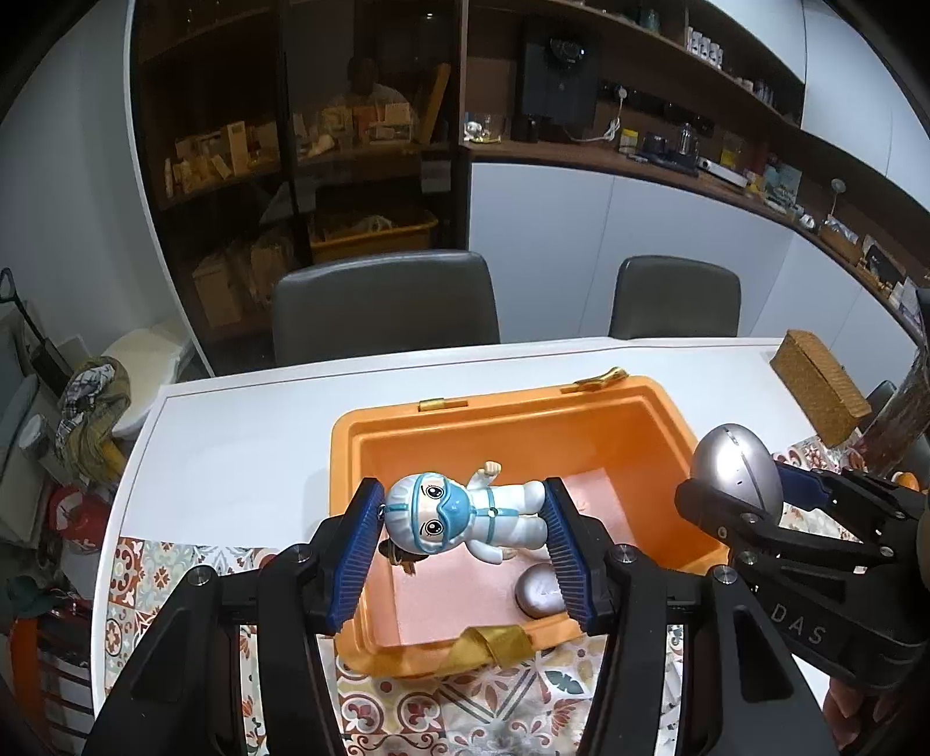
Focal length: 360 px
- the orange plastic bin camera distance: 353 millimetres
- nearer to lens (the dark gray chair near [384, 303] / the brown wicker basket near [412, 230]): The dark gray chair
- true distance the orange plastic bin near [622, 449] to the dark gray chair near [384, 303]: 419 millimetres
